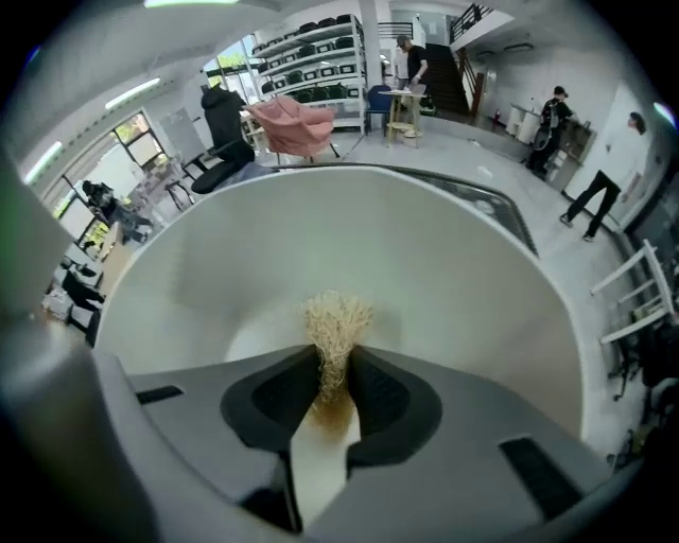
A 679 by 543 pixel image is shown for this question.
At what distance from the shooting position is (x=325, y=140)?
1431 millimetres

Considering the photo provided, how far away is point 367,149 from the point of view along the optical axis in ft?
6.188

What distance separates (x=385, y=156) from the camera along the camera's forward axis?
5.576 feet

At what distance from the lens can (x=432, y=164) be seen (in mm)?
1516

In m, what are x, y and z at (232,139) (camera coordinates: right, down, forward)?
(-0.882, -1.108, 1.007)

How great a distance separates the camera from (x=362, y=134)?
2289 mm

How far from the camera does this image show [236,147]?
0.938 meters

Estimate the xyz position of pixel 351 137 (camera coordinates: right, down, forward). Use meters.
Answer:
(0.263, -2.208, 2.246)

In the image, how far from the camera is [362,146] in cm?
194.8

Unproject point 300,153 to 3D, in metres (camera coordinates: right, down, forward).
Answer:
(-0.348, -1.145, 1.370)

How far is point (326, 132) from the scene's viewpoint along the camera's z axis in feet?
4.371

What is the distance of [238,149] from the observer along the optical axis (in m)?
0.960
